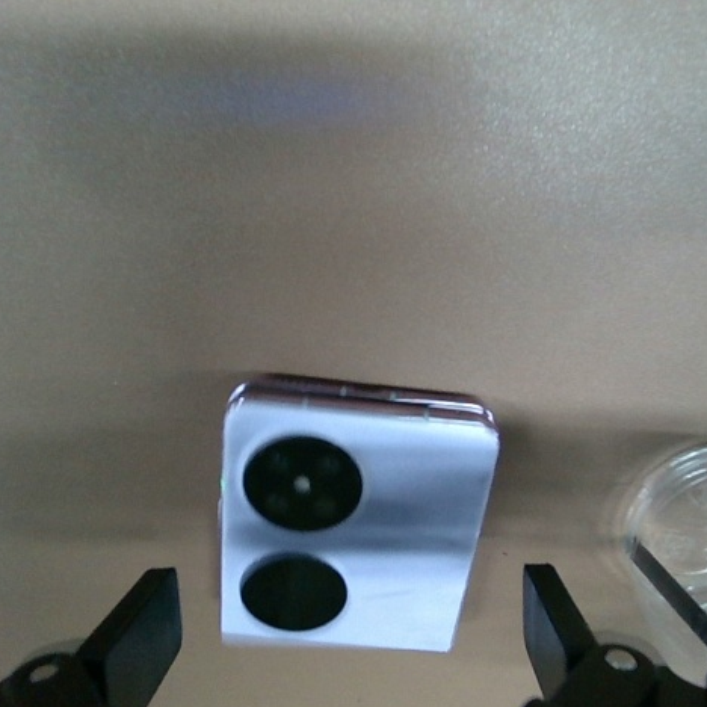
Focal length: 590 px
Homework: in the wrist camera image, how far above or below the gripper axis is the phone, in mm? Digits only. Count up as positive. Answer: 28
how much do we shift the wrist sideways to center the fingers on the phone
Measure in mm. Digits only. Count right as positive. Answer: 2
